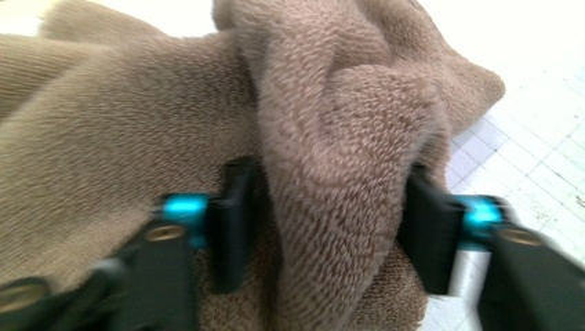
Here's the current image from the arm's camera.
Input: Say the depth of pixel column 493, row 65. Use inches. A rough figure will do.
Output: 10
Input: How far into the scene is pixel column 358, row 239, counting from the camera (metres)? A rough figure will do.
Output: 0.08
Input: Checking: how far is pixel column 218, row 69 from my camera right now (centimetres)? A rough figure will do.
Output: 10
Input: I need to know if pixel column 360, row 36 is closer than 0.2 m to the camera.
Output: Yes.
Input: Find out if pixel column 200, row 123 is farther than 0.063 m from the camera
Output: Yes.
